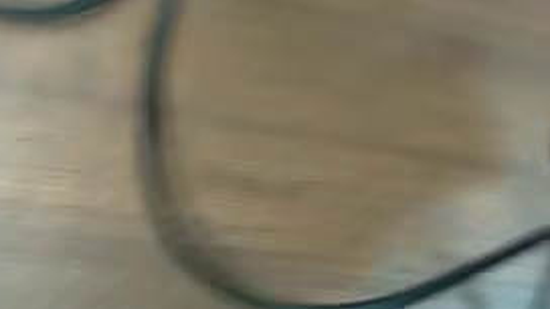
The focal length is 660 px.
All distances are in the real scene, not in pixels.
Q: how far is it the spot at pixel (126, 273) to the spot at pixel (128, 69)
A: around 88 millimeters
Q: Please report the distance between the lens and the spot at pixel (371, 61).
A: around 325 millimeters
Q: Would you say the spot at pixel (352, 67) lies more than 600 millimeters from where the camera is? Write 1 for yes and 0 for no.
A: 0
